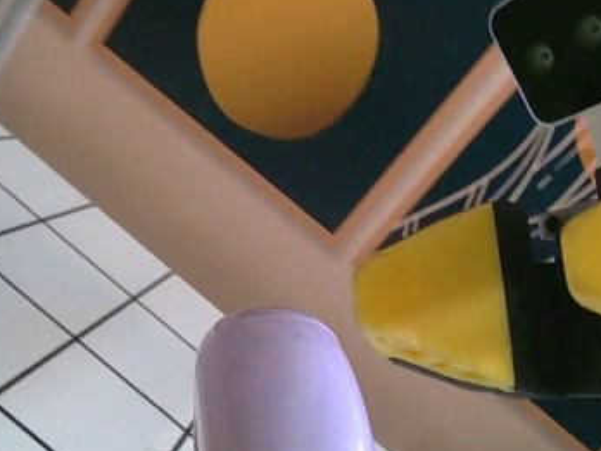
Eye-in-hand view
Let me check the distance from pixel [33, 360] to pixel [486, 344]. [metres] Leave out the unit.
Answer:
0.310
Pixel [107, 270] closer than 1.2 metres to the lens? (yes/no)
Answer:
yes
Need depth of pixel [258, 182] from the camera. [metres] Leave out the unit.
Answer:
0.701
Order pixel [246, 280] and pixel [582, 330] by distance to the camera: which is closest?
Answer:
pixel [582, 330]
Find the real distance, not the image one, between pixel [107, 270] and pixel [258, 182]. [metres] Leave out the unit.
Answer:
0.197
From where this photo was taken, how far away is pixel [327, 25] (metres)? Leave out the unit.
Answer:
0.666
